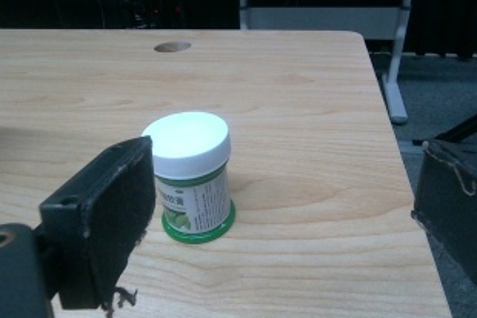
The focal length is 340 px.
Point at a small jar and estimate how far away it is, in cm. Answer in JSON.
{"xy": [190, 134], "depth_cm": 15.5}
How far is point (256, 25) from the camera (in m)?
1.51
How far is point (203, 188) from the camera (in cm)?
15.3
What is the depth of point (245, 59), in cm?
39.5
